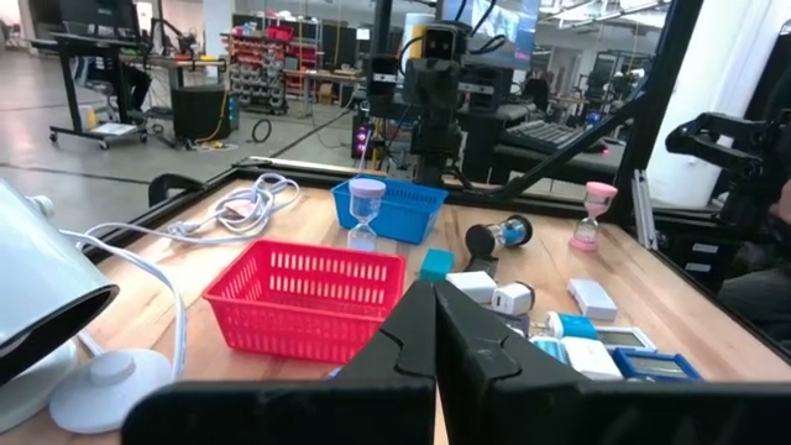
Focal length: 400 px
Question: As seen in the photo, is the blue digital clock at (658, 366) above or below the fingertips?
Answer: below

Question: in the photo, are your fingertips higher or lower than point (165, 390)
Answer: higher

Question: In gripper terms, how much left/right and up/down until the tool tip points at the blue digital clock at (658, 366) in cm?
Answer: right 21.9; down 18.2

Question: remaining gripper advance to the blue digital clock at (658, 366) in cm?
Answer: 19.3

